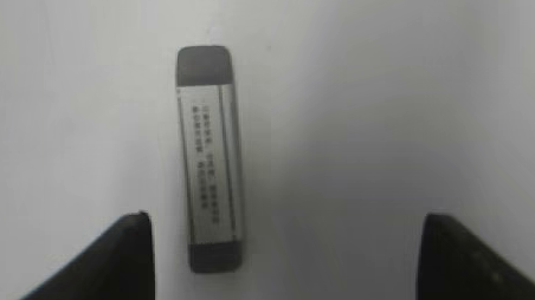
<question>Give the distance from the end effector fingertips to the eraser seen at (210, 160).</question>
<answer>54 millimeters</answer>
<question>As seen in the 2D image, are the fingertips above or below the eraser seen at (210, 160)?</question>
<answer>below</answer>
